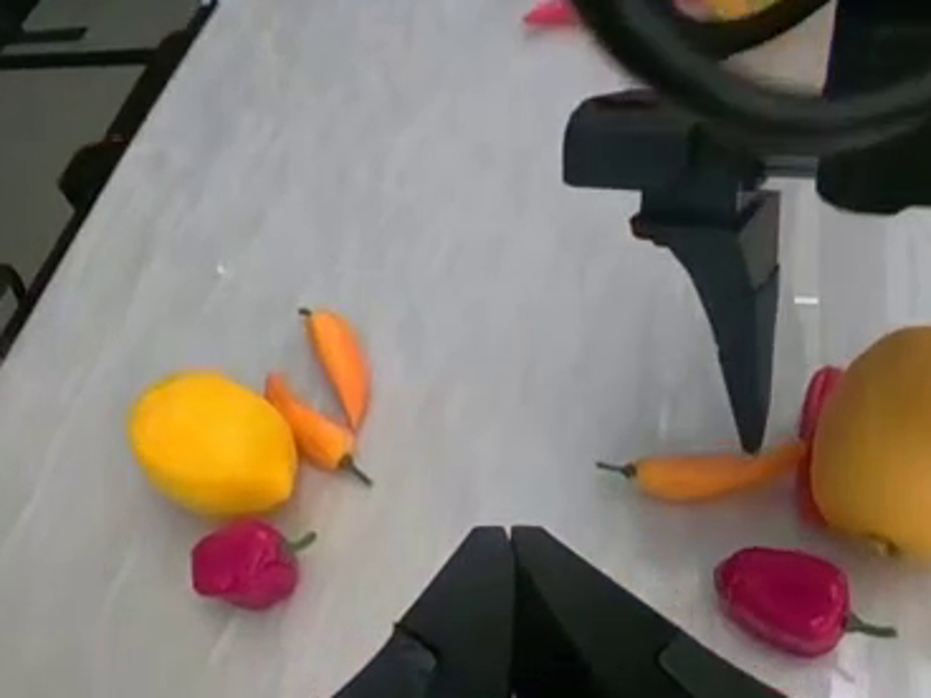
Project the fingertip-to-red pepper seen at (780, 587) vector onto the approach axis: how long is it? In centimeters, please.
About 10.9 centimeters.

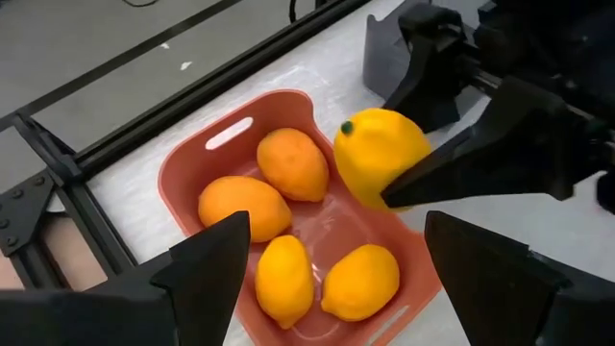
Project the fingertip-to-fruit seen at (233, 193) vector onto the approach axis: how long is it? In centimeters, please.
About 13.9 centimeters.

